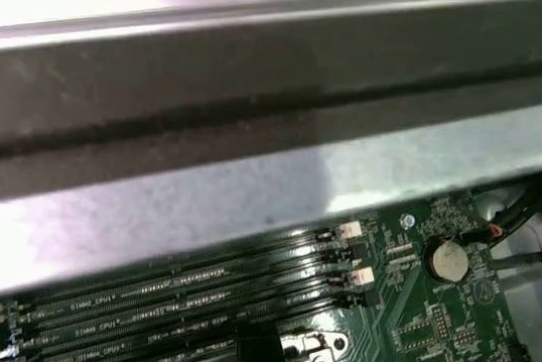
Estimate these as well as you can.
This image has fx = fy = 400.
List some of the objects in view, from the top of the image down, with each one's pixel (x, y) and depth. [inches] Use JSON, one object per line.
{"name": "black memory slot", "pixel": [149, 271], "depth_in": 6.8}
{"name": "black memory slot", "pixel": [95, 305], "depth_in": 6.5}
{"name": "black memory slot", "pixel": [61, 338], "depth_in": 6.3}

